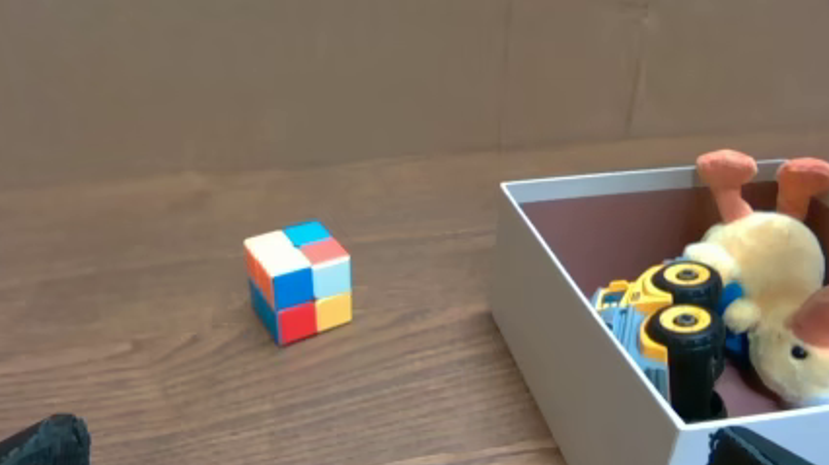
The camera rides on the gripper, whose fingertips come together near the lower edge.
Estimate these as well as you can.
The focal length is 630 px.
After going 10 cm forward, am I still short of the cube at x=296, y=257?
yes
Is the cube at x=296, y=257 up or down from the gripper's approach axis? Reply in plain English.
Shift down.
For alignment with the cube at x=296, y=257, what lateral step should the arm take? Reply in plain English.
6.1 cm to the left, more or less.
